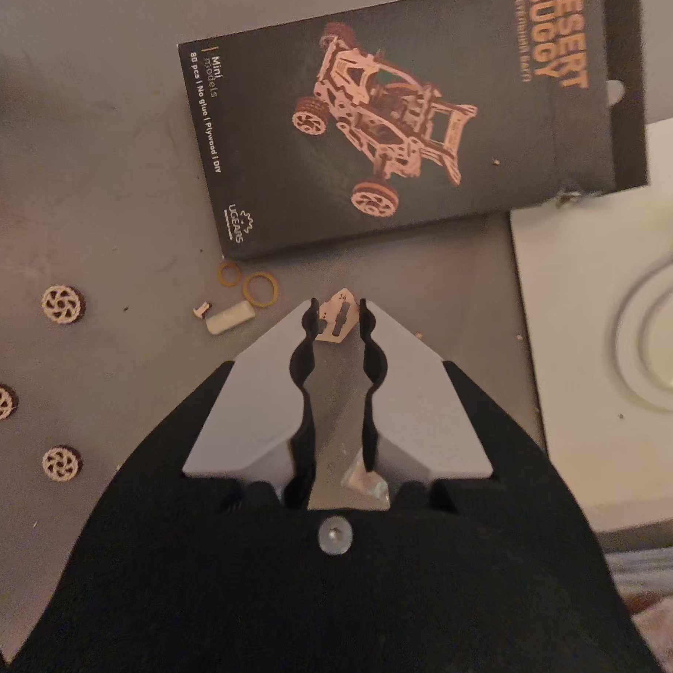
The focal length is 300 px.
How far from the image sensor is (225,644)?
40 millimetres

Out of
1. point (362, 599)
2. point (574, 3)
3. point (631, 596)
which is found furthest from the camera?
point (631, 596)

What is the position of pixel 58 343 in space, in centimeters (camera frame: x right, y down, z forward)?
(-16.3, 0.4, 17.6)

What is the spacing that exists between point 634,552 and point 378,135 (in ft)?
0.95

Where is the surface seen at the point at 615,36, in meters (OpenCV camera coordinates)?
(0.128, -0.137, 0.131)

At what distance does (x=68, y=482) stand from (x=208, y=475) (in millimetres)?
201

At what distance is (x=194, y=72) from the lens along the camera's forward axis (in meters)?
0.13

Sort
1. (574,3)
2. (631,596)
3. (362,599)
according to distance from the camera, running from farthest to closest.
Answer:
1. (631,596)
2. (574,3)
3. (362,599)

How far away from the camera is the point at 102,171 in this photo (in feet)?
0.52

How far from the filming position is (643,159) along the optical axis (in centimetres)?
13.4

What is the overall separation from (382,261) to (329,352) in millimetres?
60

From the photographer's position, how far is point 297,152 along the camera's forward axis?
13.3 cm

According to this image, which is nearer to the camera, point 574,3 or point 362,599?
point 362,599

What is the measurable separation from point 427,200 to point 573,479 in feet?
0.61

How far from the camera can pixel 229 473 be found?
63 mm

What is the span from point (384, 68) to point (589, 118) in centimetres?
9.1

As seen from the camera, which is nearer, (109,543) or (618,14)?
(109,543)

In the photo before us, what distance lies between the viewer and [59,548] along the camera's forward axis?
0.651ft

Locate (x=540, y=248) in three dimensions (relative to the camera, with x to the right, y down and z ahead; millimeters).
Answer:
(111, -48, 157)

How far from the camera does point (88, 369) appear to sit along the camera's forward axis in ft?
0.58

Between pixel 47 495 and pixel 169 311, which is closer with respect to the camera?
pixel 169 311

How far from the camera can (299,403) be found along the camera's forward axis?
3.11 inches

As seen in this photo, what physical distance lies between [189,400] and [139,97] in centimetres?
17.1
